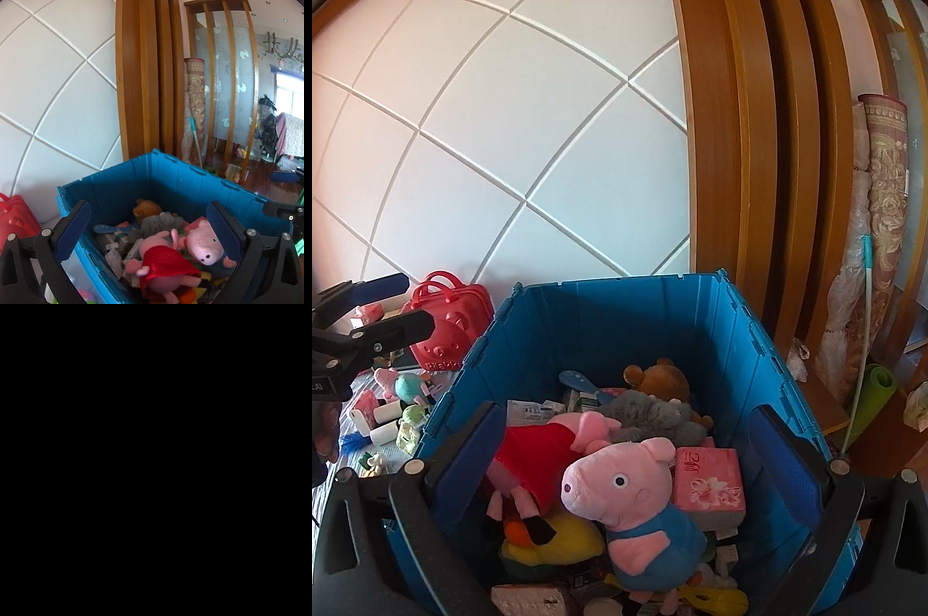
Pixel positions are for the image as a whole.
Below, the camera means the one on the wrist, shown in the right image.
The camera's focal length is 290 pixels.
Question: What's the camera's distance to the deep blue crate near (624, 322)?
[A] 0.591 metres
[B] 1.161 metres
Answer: A

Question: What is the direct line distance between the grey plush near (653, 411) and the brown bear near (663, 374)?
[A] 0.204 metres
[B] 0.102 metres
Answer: B

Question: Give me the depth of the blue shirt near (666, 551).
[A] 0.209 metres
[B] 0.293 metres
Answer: A

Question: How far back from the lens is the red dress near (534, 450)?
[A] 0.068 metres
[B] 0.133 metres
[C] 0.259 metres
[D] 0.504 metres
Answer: C

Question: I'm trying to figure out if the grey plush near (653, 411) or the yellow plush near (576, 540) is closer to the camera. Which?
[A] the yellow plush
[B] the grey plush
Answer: A

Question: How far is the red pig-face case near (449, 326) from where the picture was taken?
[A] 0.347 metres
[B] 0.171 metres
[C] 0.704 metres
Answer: C

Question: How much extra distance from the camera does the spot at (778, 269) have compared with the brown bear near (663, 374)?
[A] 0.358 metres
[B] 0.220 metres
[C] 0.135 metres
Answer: B

